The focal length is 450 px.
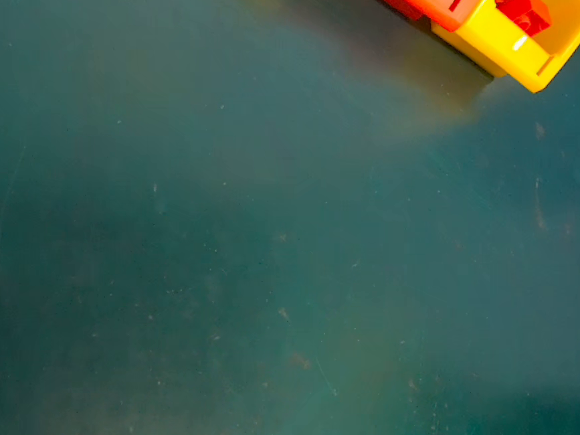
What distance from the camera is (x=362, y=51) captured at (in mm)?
349

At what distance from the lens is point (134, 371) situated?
176mm

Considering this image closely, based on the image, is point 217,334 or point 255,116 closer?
point 217,334

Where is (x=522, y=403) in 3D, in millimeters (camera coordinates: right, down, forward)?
(156, 122, 368)

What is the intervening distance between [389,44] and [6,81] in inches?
11.52

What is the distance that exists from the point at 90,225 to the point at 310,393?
13.6 cm

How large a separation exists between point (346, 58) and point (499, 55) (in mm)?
154

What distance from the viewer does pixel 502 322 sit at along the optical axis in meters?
0.378

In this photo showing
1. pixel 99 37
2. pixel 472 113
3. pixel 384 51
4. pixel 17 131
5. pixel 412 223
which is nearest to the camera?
pixel 17 131

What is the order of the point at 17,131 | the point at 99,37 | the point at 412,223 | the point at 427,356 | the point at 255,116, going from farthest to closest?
the point at 412,223 > the point at 427,356 > the point at 255,116 > the point at 99,37 > the point at 17,131

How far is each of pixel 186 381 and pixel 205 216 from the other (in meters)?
0.072

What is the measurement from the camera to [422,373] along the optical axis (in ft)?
0.989

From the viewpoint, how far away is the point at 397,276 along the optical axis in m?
0.309

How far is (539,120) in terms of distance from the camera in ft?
1.728

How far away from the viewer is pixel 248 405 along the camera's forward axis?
8.29 inches

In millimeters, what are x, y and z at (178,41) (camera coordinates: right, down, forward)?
(-61, -88, 233)

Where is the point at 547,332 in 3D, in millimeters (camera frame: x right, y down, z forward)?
(196, 85, 420)

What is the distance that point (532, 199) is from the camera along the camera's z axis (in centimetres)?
46.8

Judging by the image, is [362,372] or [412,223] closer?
[362,372]

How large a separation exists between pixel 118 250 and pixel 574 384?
0.395 meters

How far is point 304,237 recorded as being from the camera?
0.262 m

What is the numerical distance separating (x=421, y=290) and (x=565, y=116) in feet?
1.183

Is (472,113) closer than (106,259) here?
No
